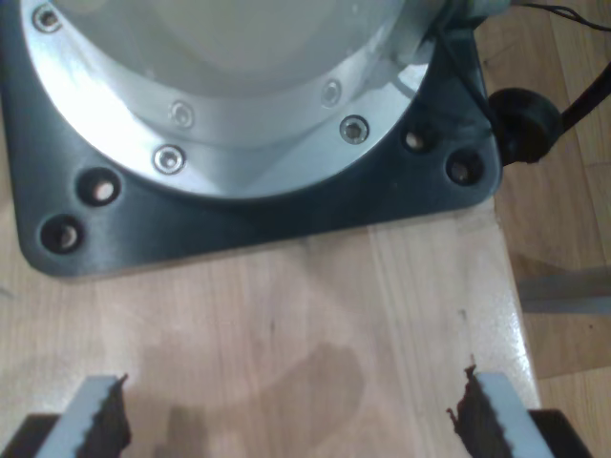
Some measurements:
**Question:** Depth of the spot at (455, 62) from the viewer? Tell me briefly.
**Answer:** Roughly 16.0 centimetres from the viewpoint.

**Question:** How far from the camera would you say the spot at (537, 55) is? Tell me briefly.
**Answer:** About 100.8 centimetres.

**Question:** How much is the distance from the spot at (65, 72) to the spot at (491, 364)? Tell me briefly.
**Answer:** Looks like 15.3 centimetres.

**Question:** Ranking the spot at (109, 72) and the spot at (448, 409) by distance from the camera, which comes out farther? Answer in a sentence.
**Answer:** The spot at (448, 409) is further.

**Question:** Next, the distance between the spot at (537, 55) and the spot at (455, 62). Answer in a sentence.
**Answer:** That's roughly 95.5 centimetres.

**Question:** Report the depth value at the spot at (491, 364). Answer in a sentence.
**Answer:** The spot at (491, 364) sits about 18.4 centimetres away.

